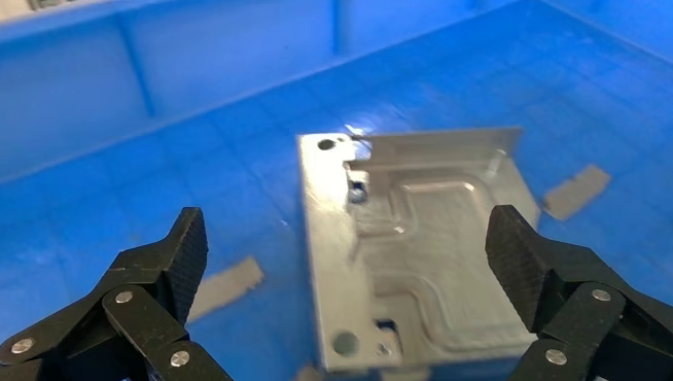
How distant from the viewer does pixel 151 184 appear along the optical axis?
1.140 feet

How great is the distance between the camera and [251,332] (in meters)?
0.263

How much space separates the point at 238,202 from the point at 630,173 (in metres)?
0.314

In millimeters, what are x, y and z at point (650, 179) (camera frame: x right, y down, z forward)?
(249, -9, 366)

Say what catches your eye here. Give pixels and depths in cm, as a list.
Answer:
- tray floor (259, 324): 26.6 cm

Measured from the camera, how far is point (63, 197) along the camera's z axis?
13.24 inches

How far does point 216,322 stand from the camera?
10.48 inches

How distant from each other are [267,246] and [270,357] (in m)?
0.080

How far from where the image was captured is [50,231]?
1.027 feet

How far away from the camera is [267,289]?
284mm

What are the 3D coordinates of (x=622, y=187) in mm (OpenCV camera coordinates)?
(222, -2, 358)

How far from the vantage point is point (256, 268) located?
0.967 ft

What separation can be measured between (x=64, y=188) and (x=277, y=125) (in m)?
0.183

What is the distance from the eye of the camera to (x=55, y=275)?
0.286 meters

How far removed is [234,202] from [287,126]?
10.1 cm
